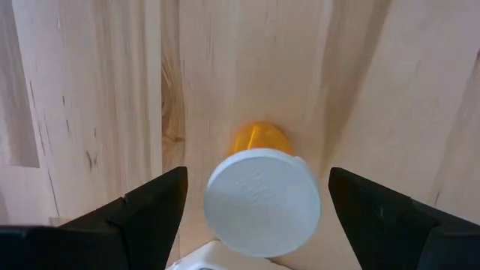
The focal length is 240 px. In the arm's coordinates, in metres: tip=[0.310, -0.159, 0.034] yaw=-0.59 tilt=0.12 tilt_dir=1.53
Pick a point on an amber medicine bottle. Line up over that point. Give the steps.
Amber medicine bottle: at (262, 196)
Where the gripper would land: (264, 179)
Gap right in the image ≈ -0.001 m
Gap up in the image ≈ 0.002 m
Image right, in the arm's axes = (cos(yaw), sin(yaw)) = (cos(-0.59), sin(-0.59)) = (0.831, -0.556)
Image up, in the arm's axes = (-sin(yaw), cos(yaw)) = (0.556, 0.831)
Move = gap right * image right + gap up * image up = -0.001 * (0.831, -0.556) + 0.002 * (0.556, 0.831) = (0.000, 0.002) m
Goal = tip + move = (0.310, -0.159) + (0.000, 0.002) = (0.310, -0.157) m
Distance to move = sqrt(0.000^2 + 0.002^2) = 0.002 m
Lined up before the move (within 0.02 m)? 0.002 < 0.02, so yes
